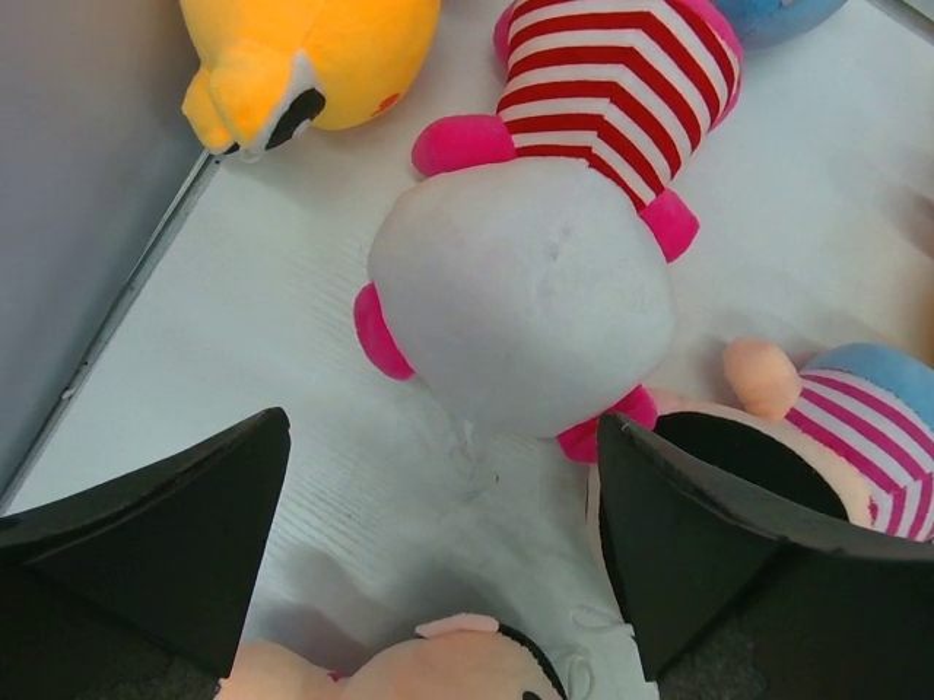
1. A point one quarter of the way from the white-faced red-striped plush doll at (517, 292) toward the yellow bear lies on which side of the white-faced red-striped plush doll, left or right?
Left.
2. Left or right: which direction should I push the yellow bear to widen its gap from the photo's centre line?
Left.
